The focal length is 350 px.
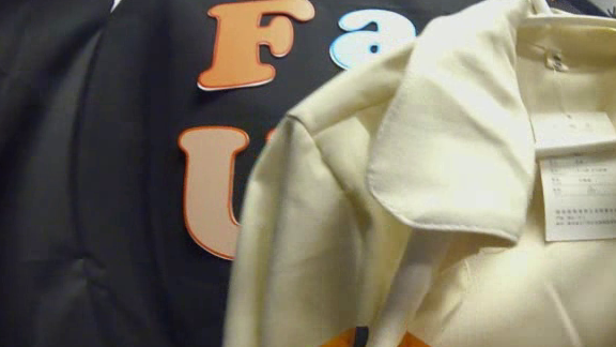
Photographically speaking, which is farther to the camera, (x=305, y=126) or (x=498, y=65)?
(x=305, y=126)

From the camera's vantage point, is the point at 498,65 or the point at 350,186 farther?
the point at 350,186

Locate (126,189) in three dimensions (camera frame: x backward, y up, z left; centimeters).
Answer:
(-72.5, -4.2, 43.0)

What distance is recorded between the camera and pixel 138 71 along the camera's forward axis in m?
0.793

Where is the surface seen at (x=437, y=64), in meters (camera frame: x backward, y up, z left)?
(-0.113, 0.046, -0.046)

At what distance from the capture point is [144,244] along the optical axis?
712 millimetres

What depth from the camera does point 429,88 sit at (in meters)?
0.108

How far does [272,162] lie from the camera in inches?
7.09

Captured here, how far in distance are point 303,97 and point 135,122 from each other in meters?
0.422

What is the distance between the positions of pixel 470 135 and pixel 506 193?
0.026 meters

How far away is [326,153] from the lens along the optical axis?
0.526ft

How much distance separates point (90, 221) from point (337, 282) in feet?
2.415

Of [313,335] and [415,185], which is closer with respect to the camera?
[415,185]

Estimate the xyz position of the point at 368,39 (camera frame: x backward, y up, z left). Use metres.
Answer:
(-0.774, 0.376, -0.138)

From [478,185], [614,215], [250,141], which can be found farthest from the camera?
[250,141]

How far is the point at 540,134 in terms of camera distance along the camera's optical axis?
0.520ft

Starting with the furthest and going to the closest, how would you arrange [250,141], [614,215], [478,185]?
[250,141], [614,215], [478,185]

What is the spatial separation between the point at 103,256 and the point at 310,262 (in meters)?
0.715

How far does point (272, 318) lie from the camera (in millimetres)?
145

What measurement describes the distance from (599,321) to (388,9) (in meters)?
0.905

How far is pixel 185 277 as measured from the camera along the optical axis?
0.688 meters

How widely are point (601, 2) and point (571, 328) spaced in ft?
8.789

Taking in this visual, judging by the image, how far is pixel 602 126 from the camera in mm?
146
